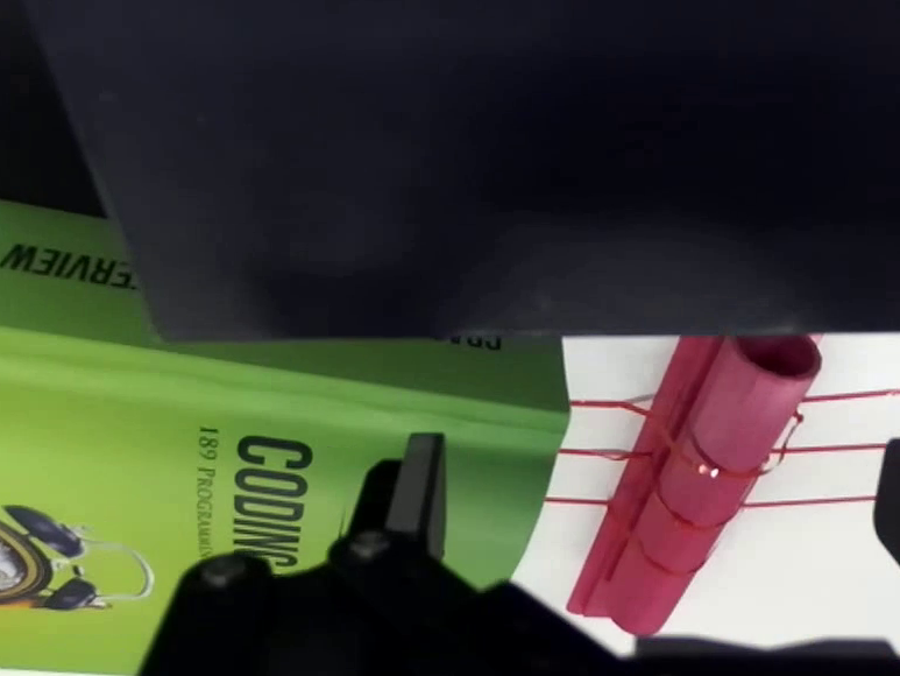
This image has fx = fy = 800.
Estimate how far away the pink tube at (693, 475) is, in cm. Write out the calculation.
Actual size ≈ 4.1 cm
Edges: (634, 448), (744, 499)
Size in pixels = √((744 - 634)² + (499 - 448)²) = 121 px
Depth = focal length · actual size / size in pixels = 800 · 4.1 / 121 = 27.1 cm
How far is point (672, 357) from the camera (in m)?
0.248
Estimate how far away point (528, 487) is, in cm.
20.4
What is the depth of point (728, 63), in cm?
8.8
